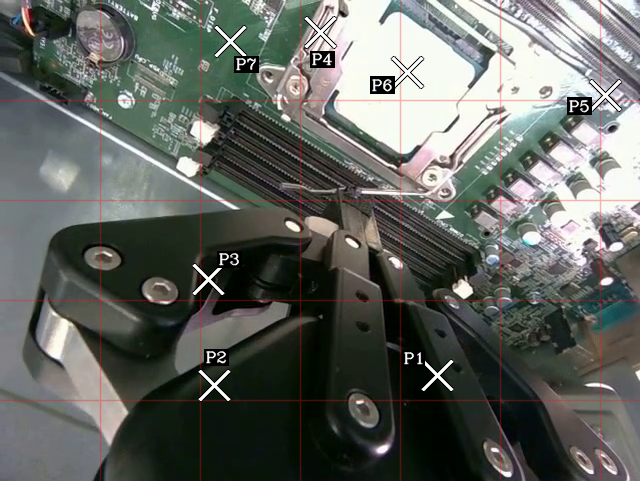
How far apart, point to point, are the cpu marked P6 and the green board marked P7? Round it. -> about 7 centimetres
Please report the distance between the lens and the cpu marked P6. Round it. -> about 15 centimetres
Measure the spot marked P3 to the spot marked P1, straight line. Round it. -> about 6 centimetres
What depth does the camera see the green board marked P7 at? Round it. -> about 16 centimetres
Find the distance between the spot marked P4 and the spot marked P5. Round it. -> about 11 centimetres
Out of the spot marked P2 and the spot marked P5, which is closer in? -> the spot marked P2
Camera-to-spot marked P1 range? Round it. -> about 8 centimetres
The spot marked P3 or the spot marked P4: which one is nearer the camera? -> the spot marked P3
